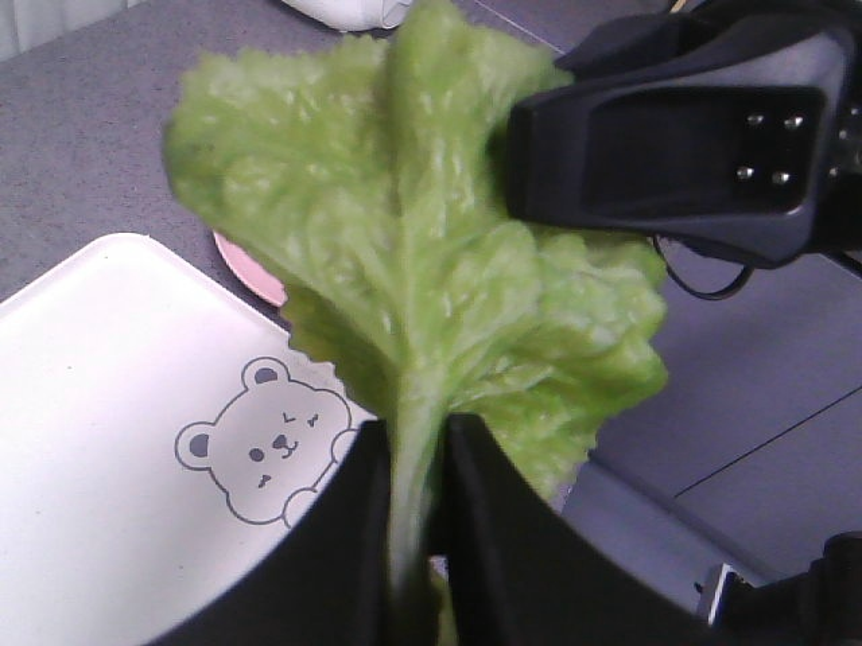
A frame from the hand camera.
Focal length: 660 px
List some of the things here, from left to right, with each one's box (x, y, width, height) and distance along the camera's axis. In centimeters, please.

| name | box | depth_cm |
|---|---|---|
| white cutting board | [0, 234, 369, 412] | 45.6 |
| pink plate | [214, 233, 73, 74] | 53.4 |

